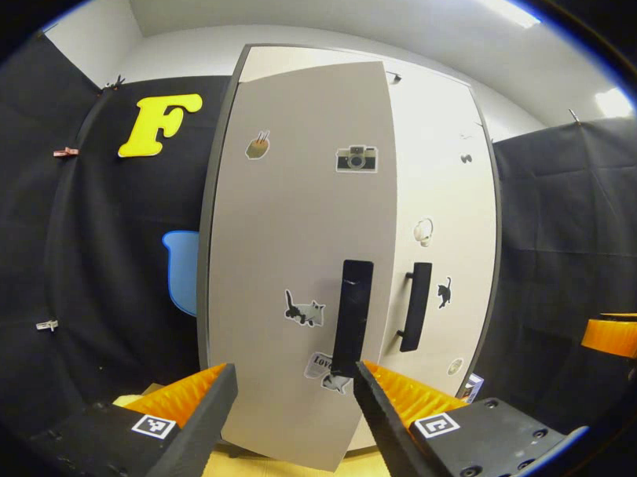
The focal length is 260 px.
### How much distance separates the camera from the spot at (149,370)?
65.9 cm

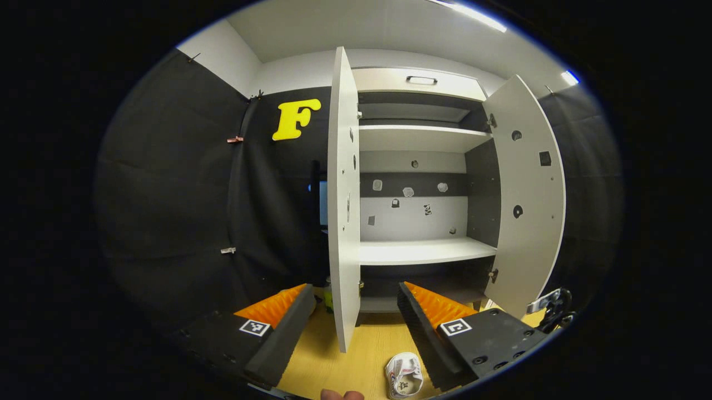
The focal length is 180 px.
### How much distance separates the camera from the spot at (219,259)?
69.3 cm

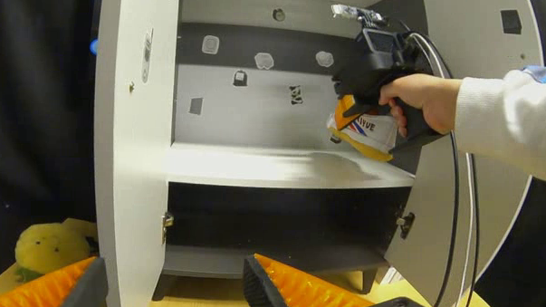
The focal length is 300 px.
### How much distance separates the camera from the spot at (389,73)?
35.6 cm

